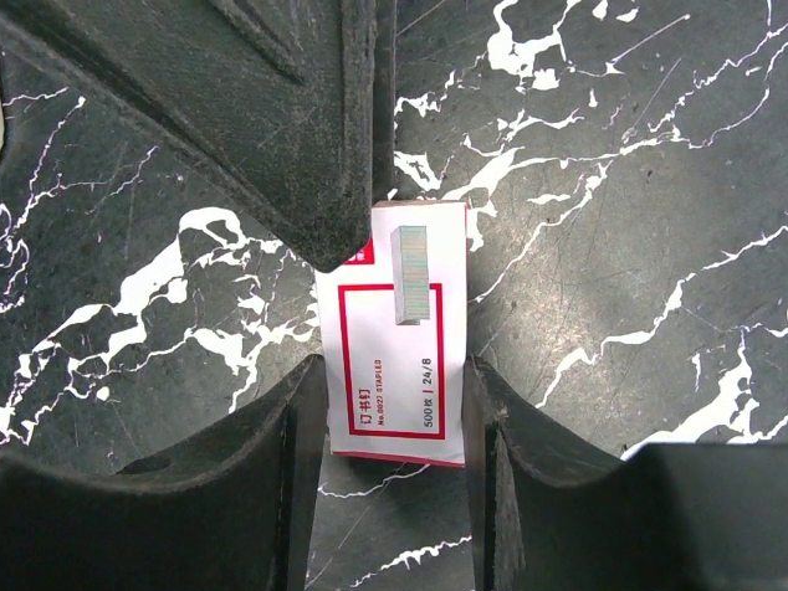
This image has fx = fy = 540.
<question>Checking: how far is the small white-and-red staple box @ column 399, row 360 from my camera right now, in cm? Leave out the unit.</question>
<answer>14.2</answer>
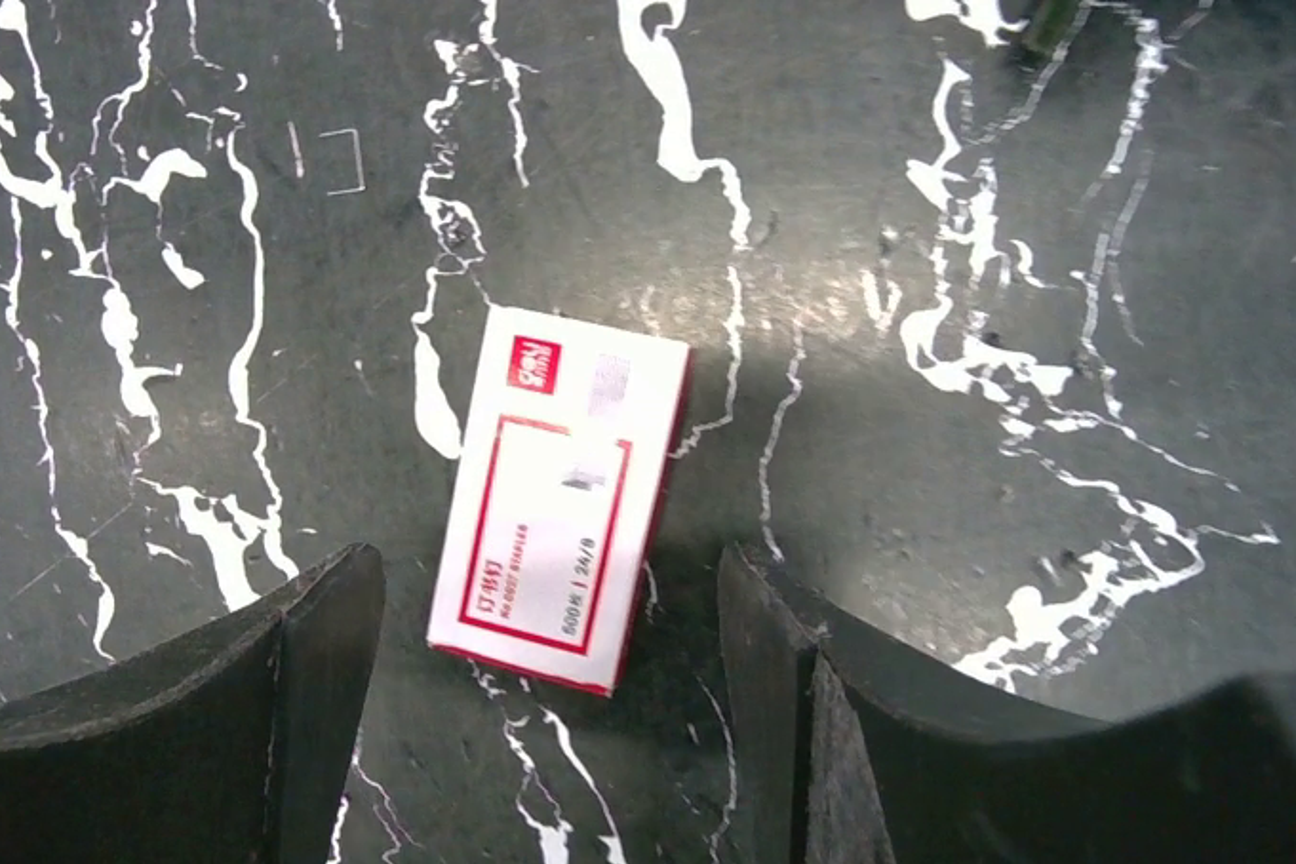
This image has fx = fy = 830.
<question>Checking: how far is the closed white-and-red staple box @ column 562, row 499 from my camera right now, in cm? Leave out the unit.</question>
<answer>16.0</answer>
